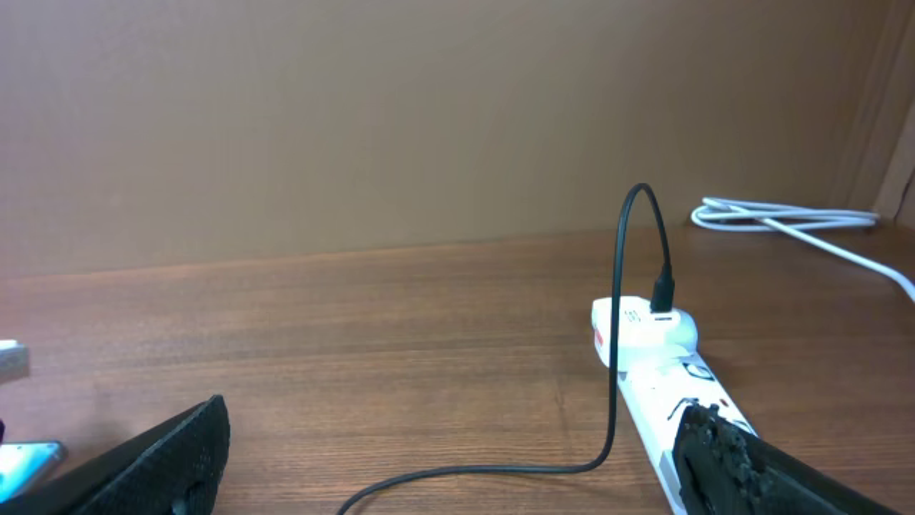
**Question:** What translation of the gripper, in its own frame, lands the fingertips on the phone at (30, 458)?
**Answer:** left by 29.1 centimeters, down by 18.6 centimeters and forward by 15.6 centimeters

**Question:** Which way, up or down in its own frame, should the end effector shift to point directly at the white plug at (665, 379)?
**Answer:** down

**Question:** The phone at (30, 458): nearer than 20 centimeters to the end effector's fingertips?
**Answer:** no

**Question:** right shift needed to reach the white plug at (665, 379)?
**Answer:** yes

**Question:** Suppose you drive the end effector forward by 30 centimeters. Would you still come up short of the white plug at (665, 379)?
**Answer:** no

